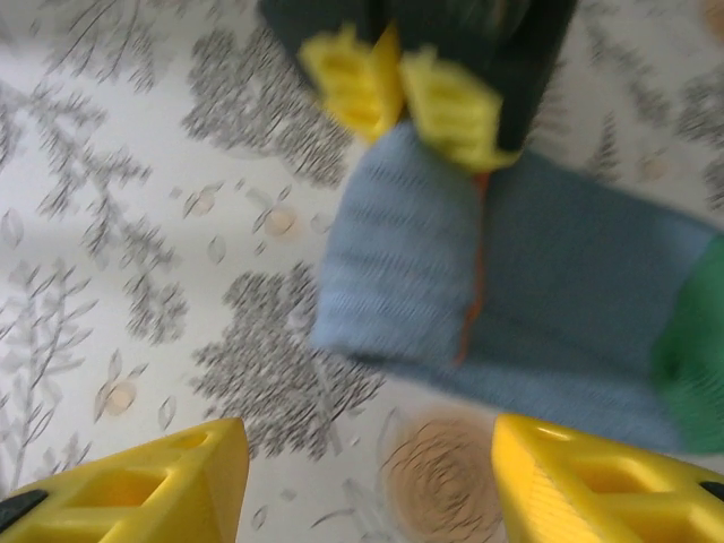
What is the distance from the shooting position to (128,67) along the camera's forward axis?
156 mm

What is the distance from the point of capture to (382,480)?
131 millimetres

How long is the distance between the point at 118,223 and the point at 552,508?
142 millimetres

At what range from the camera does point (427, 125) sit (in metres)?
0.102

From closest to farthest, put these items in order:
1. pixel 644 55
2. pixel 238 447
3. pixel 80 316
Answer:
pixel 238 447 < pixel 80 316 < pixel 644 55

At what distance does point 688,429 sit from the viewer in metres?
0.135

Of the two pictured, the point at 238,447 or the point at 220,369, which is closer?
the point at 238,447

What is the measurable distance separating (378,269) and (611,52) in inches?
6.05

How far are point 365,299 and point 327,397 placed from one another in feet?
0.137

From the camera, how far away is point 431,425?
0.447 feet

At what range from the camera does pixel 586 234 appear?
154 millimetres

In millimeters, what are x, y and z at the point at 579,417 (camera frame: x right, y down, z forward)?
(67, 46, 138)

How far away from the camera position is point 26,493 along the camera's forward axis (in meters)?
0.064

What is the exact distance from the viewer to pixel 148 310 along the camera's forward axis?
0.136 metres

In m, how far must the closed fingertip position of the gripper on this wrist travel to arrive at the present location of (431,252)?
0.046

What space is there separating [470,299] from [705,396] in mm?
88

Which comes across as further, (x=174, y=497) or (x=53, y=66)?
(x=53, y=66)

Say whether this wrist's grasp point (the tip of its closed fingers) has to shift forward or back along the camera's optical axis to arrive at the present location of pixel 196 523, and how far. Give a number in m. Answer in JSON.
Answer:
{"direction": "back", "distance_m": 0.026}

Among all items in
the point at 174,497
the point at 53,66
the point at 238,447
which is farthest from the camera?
the point at 53,66

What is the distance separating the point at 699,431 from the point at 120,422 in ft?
0.573

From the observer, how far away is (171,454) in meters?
0.074

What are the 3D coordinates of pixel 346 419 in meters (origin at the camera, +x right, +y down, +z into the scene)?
(-0.006, 0.045, 0.134)

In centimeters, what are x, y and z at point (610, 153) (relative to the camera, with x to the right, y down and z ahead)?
(9.5, -4.6, 17.0)

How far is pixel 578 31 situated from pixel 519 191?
0.087 m

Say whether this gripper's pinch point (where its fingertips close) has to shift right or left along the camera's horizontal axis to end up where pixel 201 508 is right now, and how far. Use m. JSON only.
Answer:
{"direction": "left", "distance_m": 0.027}

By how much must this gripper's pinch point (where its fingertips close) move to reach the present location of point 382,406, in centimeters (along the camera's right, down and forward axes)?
(0.4, 0.6, 4.3)

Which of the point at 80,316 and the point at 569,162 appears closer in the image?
the point at 80,316
